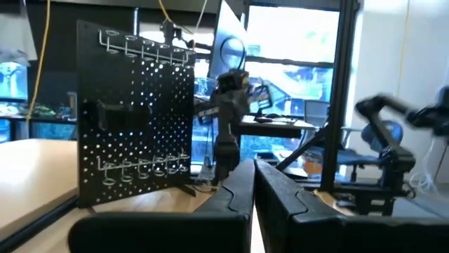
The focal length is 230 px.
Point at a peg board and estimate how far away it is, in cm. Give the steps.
Pixel: (136, 76)
Opposite edges: (136, 36), (136, 195)
Span in the image = 195 − 36 = 159 px
Real span ≈ 38.7 cm
Depth = focal length × real span / span in the image = 230 × 38.7 / 159 = 56.0 cm
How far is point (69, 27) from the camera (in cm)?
296.5
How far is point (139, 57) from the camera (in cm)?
54.8
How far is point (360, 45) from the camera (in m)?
3.00
